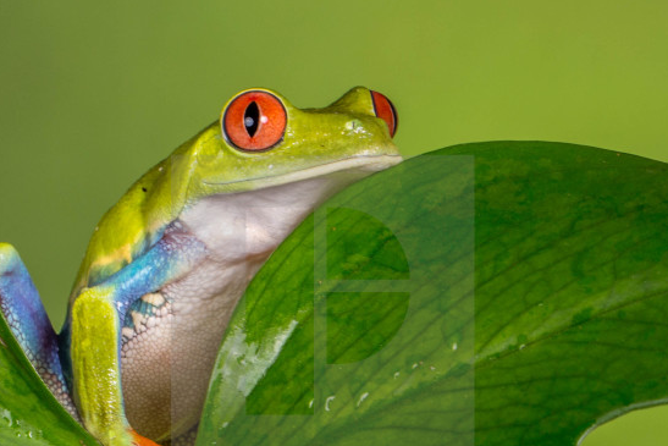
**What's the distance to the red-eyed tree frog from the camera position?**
0.118 meters.

